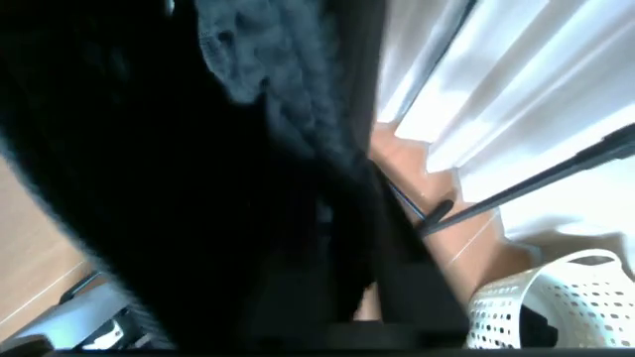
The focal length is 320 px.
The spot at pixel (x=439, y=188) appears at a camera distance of 1195 millimeters.
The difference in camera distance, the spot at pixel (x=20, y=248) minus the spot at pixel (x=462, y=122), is 152 millimeters.
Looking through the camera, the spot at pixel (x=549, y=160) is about 775 millimeters away.
